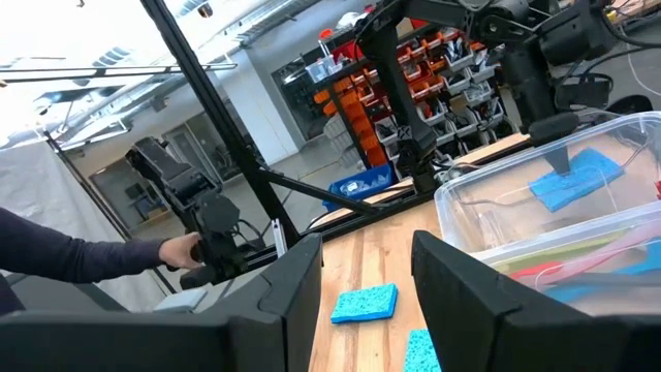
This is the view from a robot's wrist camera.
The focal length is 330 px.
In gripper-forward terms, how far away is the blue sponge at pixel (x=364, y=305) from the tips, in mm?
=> ~330 millimetres
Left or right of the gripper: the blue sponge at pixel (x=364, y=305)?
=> Right
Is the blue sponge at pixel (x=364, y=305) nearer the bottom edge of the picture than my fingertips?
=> Yes
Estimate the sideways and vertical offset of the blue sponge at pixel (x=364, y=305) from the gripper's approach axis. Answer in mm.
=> 39 millimetres right; 302 millimetres down
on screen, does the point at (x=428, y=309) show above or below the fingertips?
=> Below
